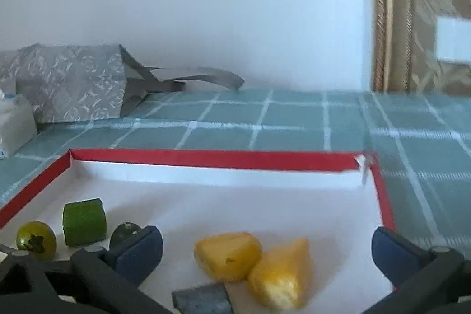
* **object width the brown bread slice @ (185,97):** can't see any brown bread slice
